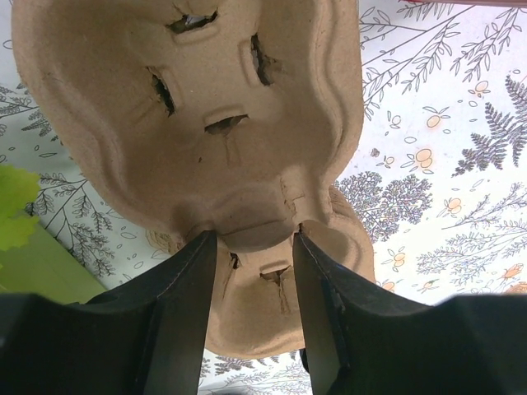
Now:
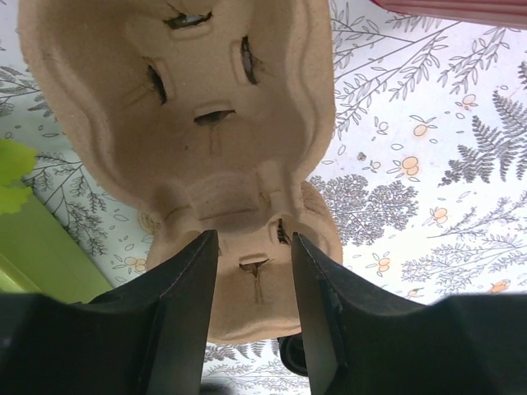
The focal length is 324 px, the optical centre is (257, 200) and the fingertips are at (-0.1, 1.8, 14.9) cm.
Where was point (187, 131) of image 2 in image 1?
[198, 141]
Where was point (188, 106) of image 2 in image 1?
[198, 115]
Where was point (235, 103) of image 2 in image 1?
[247, 107]
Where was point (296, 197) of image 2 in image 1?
[325, 202]
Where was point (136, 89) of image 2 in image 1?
[143, 102]
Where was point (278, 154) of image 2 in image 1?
[302, 158]
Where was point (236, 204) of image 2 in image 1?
[263, 215]
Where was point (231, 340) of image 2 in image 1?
[261, 354]
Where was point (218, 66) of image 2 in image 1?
[227, 69]
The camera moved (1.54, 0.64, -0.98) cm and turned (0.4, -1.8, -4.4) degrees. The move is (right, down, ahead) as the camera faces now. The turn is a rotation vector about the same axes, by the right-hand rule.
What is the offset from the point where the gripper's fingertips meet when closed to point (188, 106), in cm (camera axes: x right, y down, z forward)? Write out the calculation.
In image 1: (198, 115)
Lens distortion: small
With the camera's turn undone = (198, 115) rotated by (-0.4, 1.8, 4.4) degrees = (215, 114)
Parallax in x = 215 - 188 = 27 px
Pixels from centre = 215 - 257 = -42 px
Depth = (focal length * move right - pixels from centre * move ahead) / parallax = (324 * 1.54 - (-42) * (-0.98)) / 27 = (498.96 - 41.16) / 27 = 457.8 / 27 = 17.0 cm
Right of the camera = (x - centre x) * depth / focal length = (188 - 257) * 17.0 / 324 = -3.6 cm
Down from the camera = (y - centre y) * depth / focal length = (106 - 200) * 17.0 / 324 = -4.9 cm
From the fingertips = (right, down, depth) - fingertips = (-3.6, -4.9, 17.0) - (-0.1, 1.8, 14.9) = (-3.5, -6.7, 2.1) cm
Between the fingers? no
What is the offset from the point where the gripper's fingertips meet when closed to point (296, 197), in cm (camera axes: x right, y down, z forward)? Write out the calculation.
In image 1: (325, 202)
Lens distortion: small
With the camera's turn undone = (325, 202) rotated by (-0.4, 1.8, 4.4) degrees = (335, 210)
Parallax in x = 335 - 296 = 39 px
Pixels from centre = 335 - 257 = 78 px
Depth = (focal length * move right - pixels from centre * move ahead) / parallax = (324 * 1.54 - 78 * (-0.98)) / 39 = (498.96 - (-76.44)) / 39 = 575.4 / 39 = 14.8 cm
Right of the camera = (x - centre x) * depth / focal length = (296 - 257) * 14.8 / 324 = 1.8 cm
Down from the camera = (y - centre y) * depth / focal length = (197 - 200) * 14.8 / 324 = -0.1 cm
From the fingertips = (right, down, depth) - fingertips = (1.8, -0.1, 14.8) - (-0.1, 1.8, 14.9) = (1.9, -1.9, -0.1) cm
Between the fingers? maybe
